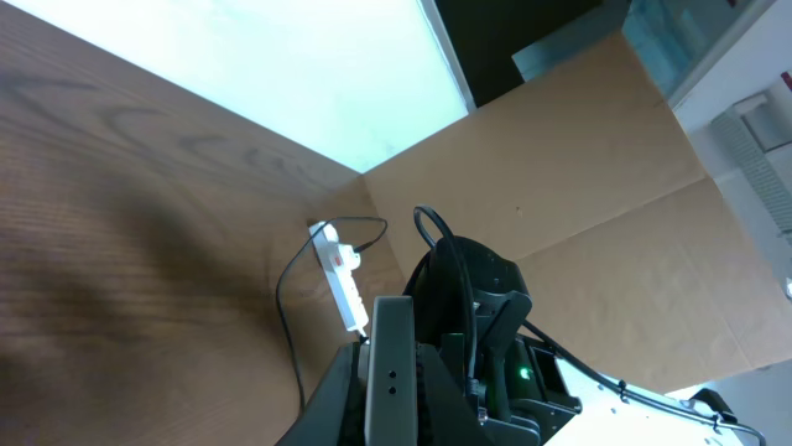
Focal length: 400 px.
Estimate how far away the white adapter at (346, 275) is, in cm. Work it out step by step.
Physical span: about 20.4 cm
Endpoints: (327, 224), (365, 325)
Span in the image = sqrt((365 - 327)^2 + (325 - 224)^2) = 108 px
Depth = focal length * physical span / span in the image = 400 * 20.4 / 108 = 75.6 cm
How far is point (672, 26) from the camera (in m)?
2.965
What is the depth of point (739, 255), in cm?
86.7
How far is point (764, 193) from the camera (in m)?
2.722
